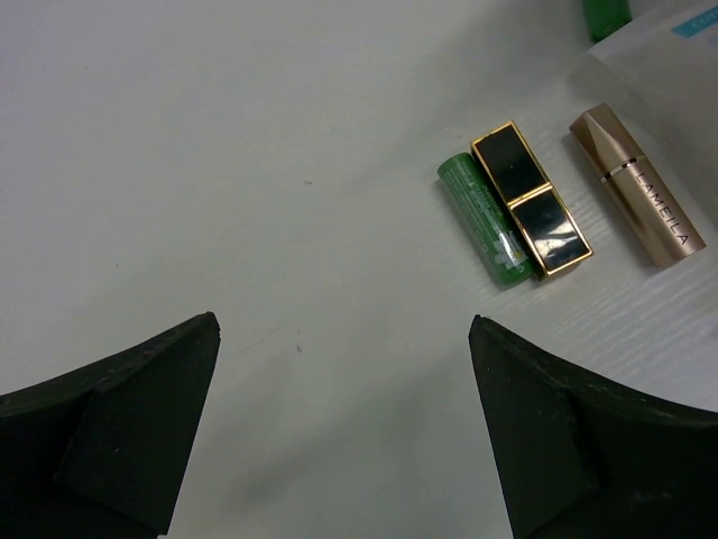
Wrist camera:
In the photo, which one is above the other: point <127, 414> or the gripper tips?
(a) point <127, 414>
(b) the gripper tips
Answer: b
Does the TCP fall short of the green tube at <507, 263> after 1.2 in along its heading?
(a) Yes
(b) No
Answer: a
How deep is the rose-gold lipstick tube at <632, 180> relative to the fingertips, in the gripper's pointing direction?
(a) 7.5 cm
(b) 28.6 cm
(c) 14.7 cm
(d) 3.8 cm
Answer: a
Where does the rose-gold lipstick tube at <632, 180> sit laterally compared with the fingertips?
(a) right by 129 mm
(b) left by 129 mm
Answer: a
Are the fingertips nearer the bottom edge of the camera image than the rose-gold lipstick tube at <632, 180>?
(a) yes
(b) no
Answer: a
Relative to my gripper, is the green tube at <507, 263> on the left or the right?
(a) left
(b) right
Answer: b
